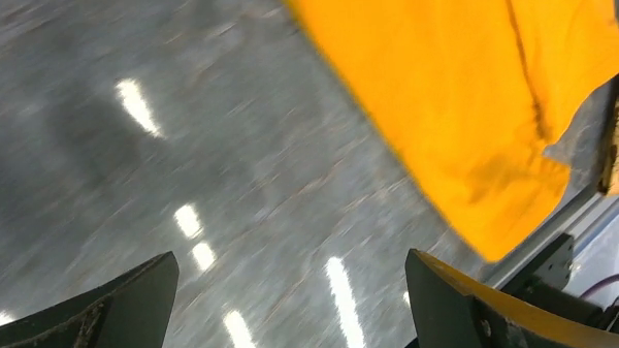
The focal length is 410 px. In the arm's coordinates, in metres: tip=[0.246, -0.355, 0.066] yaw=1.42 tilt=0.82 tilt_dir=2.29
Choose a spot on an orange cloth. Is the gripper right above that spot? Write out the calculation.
Orange cloth: pixel (470, 61)
Spot straight below the gripper: (226, 225)
Offset right in the picture ≈ 0.171 m
Offset up in the picture ≈ 0.079 m
Picture right, in the arm's axes = (cos(yaw), sin(yaw)) = (cos(1.42), sin(1.42)) = (0.150, 0.989)
Picture up, in the arm's axes = (-sin(yaw), cos(yaw)) = (-0.989, 0.150)
Move = offset right × picture right + offset up × picture up = 0.171 × (0.150, 0.989) + 0.079 × (-0.989, 0.150) = (-0.052, 0.181) m
Goal = tip + move = (0.246, -0.355) + (-0.052, 0.181) = (0.194, -0.174) m
Distance to move = √((-0.052)² + 0.181²) = 0.188 m
Lined up (within 0.02 m)? 0.188 ≥ 0.02, so no
